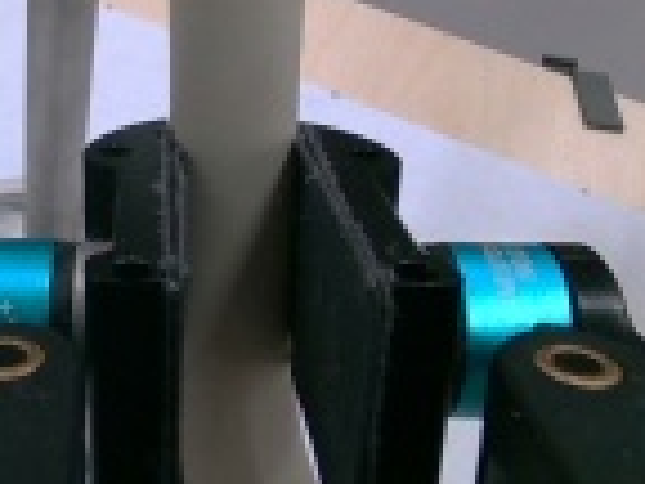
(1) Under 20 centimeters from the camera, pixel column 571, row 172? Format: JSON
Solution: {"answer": false}
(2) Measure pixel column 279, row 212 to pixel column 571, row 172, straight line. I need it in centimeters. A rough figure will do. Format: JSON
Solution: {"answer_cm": 44}
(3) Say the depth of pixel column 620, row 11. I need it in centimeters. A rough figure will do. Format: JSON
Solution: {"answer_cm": 177}
